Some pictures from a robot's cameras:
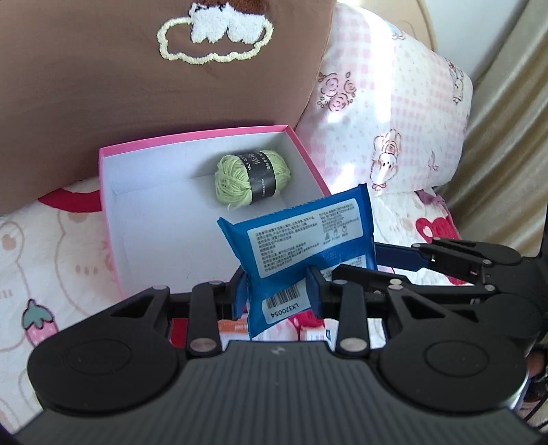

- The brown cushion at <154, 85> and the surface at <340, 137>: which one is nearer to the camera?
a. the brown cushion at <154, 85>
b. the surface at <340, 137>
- a.
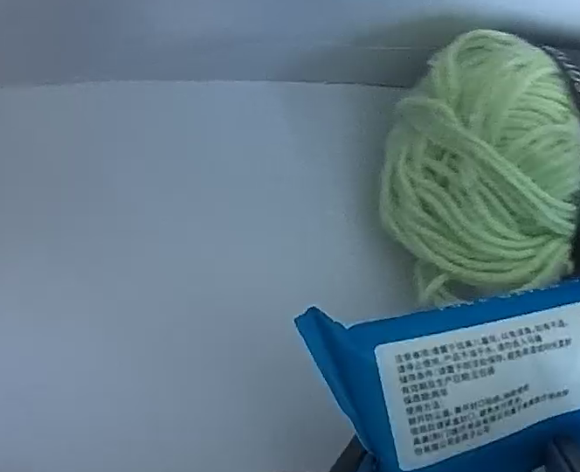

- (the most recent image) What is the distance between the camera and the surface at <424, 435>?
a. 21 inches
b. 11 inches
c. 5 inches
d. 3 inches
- c.
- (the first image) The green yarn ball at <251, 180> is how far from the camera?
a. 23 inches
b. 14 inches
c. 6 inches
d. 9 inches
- b.
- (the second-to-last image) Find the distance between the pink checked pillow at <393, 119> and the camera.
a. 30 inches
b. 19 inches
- b.
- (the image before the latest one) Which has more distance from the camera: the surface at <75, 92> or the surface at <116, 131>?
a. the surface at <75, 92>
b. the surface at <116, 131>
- b.
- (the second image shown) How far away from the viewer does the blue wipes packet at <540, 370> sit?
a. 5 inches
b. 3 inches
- a.
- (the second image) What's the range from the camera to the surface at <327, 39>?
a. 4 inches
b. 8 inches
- b.
